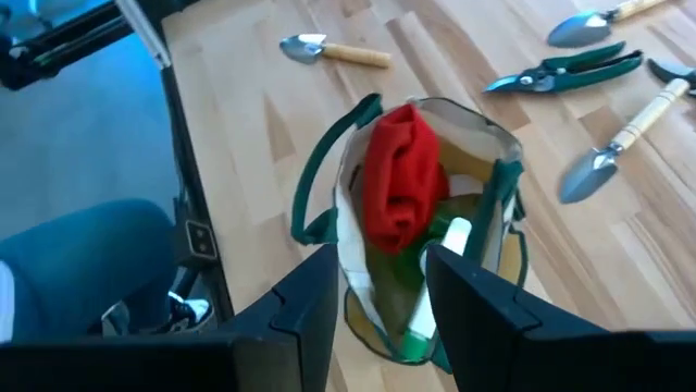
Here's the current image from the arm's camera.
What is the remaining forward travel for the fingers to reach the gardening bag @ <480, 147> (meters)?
0.197
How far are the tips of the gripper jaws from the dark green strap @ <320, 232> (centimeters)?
16.3
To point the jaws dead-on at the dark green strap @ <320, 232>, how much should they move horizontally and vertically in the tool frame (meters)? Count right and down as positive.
(-0.037, 0.064)
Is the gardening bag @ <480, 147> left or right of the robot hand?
right
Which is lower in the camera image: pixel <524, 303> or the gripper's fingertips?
pixel <524, 303>
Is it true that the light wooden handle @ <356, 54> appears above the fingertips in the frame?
yes
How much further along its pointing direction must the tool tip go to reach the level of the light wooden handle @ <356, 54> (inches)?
16.4
